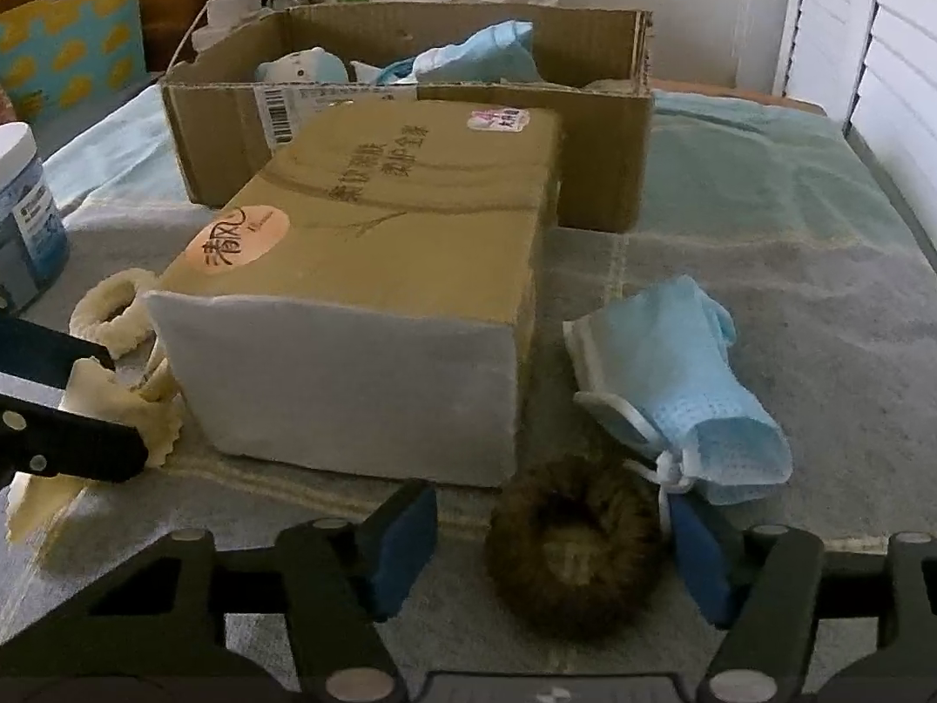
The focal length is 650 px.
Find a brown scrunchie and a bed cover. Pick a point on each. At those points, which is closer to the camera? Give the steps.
Brown scrunchie: pixel (568, 490), depth: about 15.3 cm
Bed cover: pixel (761, 204), depth: about 29.5 cm
Depths: 15.3 < 29.5
Answer: brown scrunchie
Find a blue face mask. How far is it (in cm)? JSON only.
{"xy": [655, 376], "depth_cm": 16.5}
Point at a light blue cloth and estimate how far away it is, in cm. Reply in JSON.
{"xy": [495, 54], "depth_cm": 27.4}
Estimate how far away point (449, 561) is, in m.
0.154
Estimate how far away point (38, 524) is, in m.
0.138
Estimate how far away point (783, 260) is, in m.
0.254
